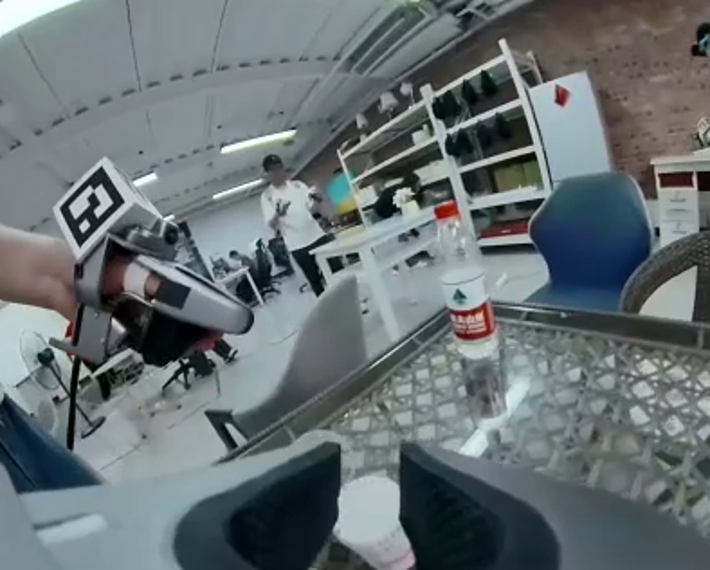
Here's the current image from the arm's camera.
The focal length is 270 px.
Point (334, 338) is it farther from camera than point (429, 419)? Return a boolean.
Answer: true
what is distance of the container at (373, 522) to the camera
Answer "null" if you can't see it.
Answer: approximately 143 mm
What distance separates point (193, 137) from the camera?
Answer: approximately 3674 mm
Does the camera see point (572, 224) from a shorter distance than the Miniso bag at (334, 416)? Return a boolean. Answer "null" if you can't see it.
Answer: null
